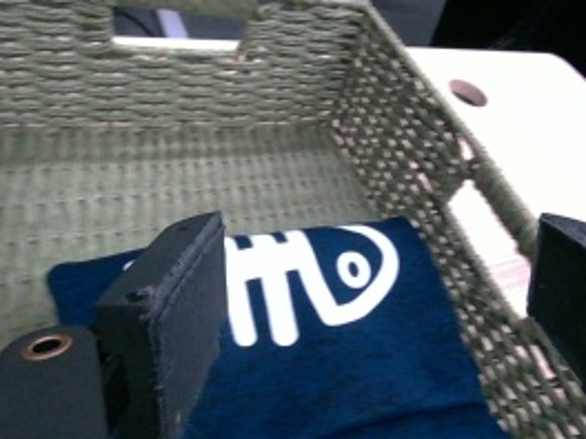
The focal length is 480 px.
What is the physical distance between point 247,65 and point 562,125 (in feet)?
1.326

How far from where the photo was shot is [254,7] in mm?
309

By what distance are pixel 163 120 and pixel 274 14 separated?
0.112m

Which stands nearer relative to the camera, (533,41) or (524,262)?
(524,262)

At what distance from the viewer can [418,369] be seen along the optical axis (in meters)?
0.241

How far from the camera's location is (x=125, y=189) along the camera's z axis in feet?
1.063

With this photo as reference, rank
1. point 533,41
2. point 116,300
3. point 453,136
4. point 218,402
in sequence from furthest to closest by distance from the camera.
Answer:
point 533,41
point 453,136
point 218,402
point 116,300

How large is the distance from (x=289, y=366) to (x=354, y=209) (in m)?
0.164

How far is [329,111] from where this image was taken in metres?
0.402

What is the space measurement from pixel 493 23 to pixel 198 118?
1.561m

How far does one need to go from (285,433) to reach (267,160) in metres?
0.215

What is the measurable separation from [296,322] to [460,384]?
93 mm

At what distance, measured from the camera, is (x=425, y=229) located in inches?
12.06

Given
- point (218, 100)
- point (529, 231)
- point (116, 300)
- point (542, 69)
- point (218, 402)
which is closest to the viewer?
point (116, 300)

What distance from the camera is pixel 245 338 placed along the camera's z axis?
230 millimetres

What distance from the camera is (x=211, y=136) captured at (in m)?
0.374

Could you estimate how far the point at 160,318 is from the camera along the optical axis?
7.2 centimetres

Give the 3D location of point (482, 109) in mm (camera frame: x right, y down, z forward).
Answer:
(211, -122, 516)

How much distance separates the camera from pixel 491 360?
0.872ft

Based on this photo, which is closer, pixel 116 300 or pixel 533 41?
pixel 116 300

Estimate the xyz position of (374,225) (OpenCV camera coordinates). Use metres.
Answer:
(0.050, 0.003, 0.293)

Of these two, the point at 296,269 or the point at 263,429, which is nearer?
the point at 263,429

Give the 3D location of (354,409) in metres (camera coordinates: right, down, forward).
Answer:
(0.028, 0.087, 0.219)
